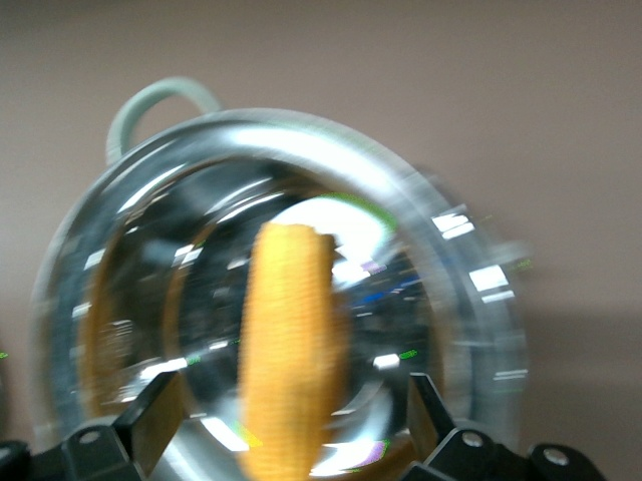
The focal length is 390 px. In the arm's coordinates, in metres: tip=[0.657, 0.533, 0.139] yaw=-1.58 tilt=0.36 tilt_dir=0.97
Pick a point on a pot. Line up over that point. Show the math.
Pot: pixel (302, 124)
Spot straight below the gripper: (304, 378)
Offset right in the image ≈ -0.001 m
Offset up in the image ≈ 0.116 m
Image right, in the arm's axes = (cos(yaw), sin(yaw)) = (cos(-1.58), sin(-1.58)) = (-0.009, -1.000)
Image up, in the arm's axes = (-sin(yaw), cos(yaw)) = (1.000, -0.009)
Move = offset right · image right + offset up · image up = -0.001 · (-0.009, -1.000) + 0.116 · (1.000, -0.009) = (0.116, 0.000) m
Goal = tip + move = (0.657, 0.533) + (0.116, 0.000) = (0.773, 0.533) m
Distance to move = √(0.116² + 0.000²) = 0.116 m
Lined up already (within 0.02 m)? 0.116 ≥ 0.02, so no
